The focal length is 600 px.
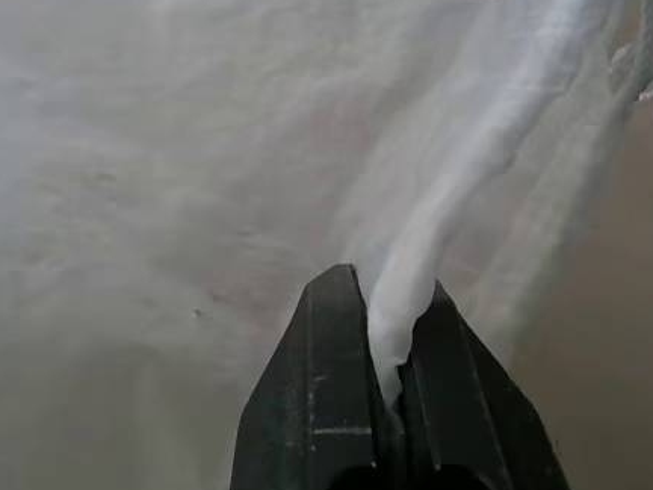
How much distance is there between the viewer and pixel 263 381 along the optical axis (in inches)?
2.67

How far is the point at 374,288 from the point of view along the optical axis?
73mm

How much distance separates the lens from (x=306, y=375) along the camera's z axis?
64mm

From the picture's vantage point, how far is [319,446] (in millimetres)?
58

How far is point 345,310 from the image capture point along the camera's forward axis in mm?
72

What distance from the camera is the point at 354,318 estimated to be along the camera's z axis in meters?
0.071

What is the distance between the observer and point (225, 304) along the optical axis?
0.108m

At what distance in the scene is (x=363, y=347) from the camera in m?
0.068
